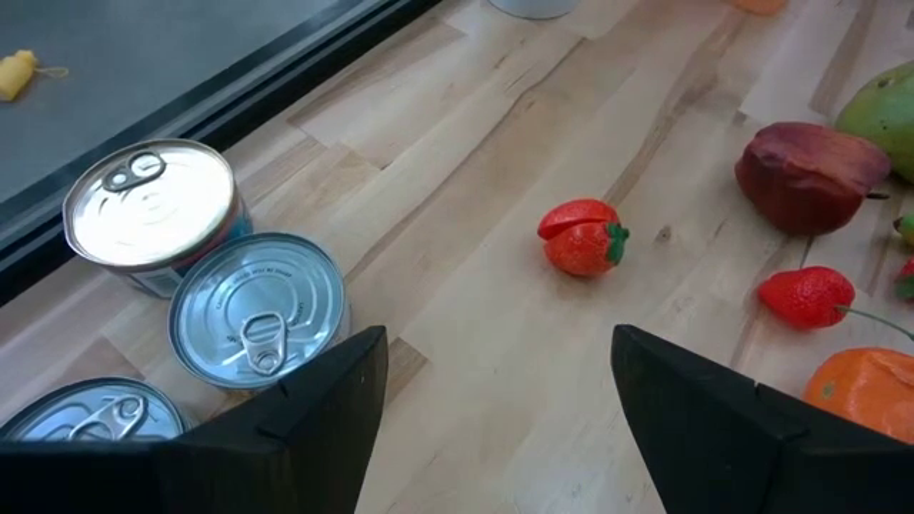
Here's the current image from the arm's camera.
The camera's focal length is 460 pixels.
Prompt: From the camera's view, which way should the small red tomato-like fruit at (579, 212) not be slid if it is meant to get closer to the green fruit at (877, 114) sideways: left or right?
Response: left

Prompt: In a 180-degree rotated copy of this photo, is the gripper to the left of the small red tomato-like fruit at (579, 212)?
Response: no

